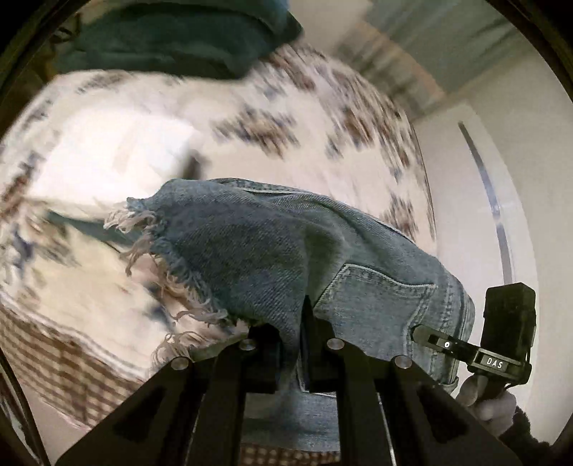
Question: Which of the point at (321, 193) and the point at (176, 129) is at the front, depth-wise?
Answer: The point at (176, 129) sits closer.

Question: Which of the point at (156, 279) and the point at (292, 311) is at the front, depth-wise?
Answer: The point at (292, 311) sits closer.

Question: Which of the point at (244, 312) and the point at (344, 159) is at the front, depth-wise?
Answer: The point at (244, 312) sits closer.

